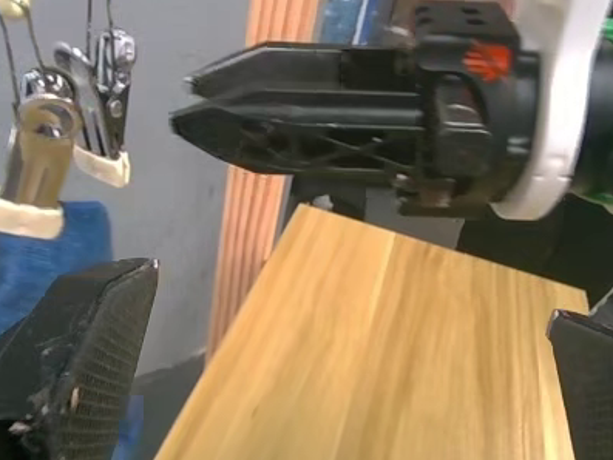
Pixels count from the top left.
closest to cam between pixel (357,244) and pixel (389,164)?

Pixel (389,164)

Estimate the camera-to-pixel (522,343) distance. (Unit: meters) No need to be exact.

0.46 meters

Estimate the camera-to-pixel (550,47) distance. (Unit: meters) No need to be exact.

0.16 meters

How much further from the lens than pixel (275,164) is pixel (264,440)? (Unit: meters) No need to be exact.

0.21 meters

